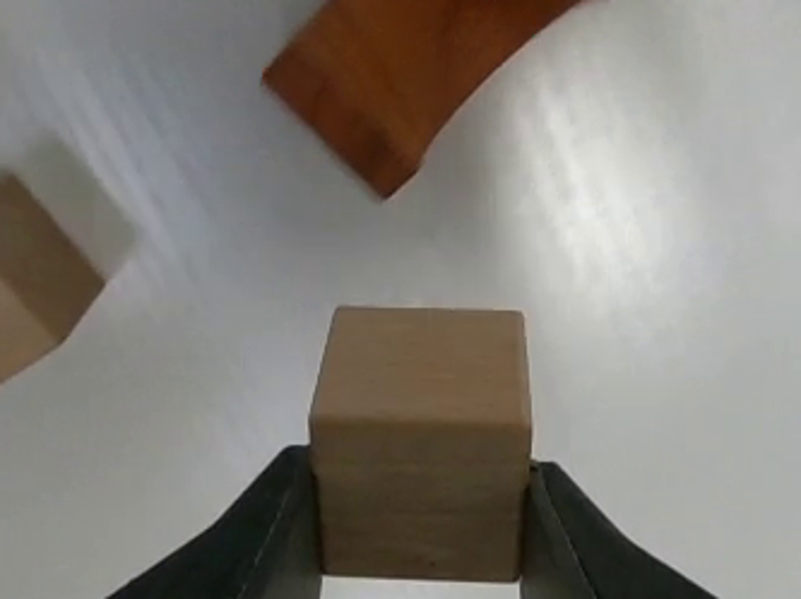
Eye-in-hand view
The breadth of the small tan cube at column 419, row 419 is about 3.0 cm.
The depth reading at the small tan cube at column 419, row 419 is 12.7 cm.
